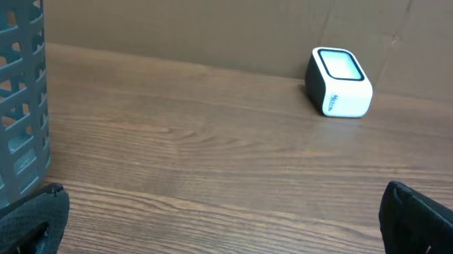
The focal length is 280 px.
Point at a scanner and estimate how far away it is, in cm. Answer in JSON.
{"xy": [339, 82], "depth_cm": 47.0}
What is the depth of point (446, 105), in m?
0.586
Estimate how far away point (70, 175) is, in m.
0.308
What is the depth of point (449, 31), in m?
0.540
